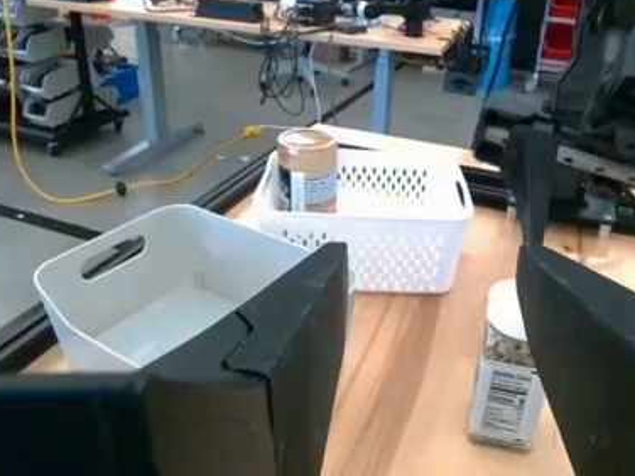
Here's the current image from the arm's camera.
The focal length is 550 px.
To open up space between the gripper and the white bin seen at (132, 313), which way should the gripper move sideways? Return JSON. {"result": "right"}
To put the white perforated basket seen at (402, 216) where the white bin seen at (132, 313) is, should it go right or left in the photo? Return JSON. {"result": "left"}
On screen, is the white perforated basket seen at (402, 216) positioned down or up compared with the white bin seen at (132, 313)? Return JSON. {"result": "up"}
